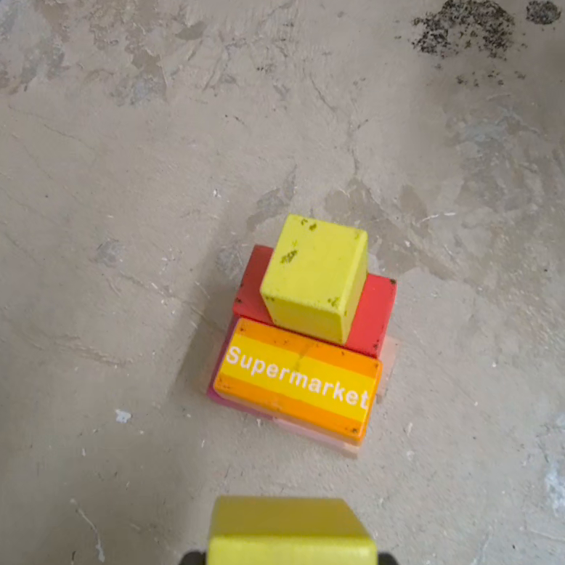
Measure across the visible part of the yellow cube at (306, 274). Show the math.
True span ~ 3.1 cm
Endpoints: (270, 263), (361, 291)
Span in the image = sqrt((361 - 270)**2 + (291 - 263)**2) = 95 px
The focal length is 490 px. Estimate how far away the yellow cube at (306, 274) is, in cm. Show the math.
Depth = focal length * true span / span in the image = 490 * 3.1 / 95 = 16.0 cm
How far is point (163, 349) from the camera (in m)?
0.241
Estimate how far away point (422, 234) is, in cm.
24.2
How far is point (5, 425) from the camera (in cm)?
24.0
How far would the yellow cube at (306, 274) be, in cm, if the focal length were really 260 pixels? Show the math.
Depth = focal length * true span / span in the image = 260 * 3.1 / 95 = 8.5 cm
